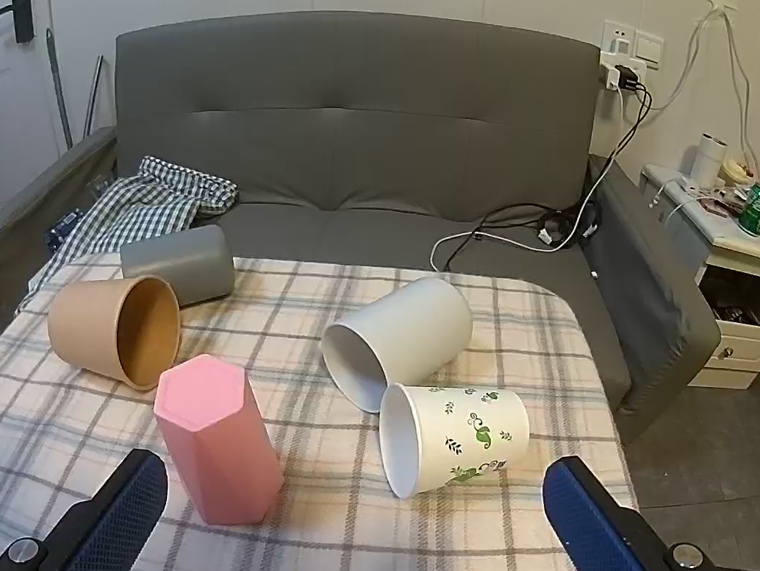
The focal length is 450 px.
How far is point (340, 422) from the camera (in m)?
0.326
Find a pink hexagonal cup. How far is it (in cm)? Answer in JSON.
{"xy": [219, 441], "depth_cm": 21.2}
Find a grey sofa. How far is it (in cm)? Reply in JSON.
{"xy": [358, 139], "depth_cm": 93.3}
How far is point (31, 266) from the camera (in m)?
0.800
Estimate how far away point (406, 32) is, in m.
0.800
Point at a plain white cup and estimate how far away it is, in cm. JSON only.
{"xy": [397, 338], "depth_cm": 30.4}
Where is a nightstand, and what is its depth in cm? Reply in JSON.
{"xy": [731, 257], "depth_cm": 71.8}
